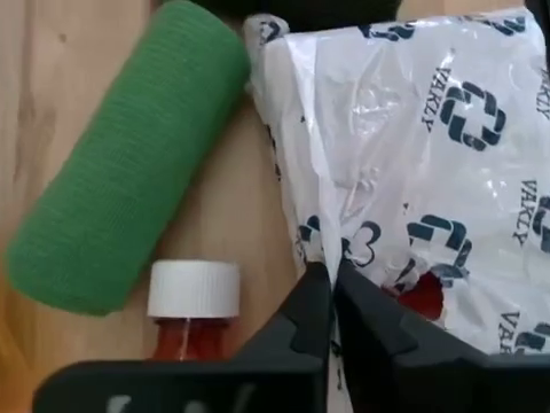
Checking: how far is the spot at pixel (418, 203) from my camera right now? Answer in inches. 4.6 inches
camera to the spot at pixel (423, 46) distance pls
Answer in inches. 4.8 inches
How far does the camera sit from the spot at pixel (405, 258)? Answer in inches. 4.5 inches
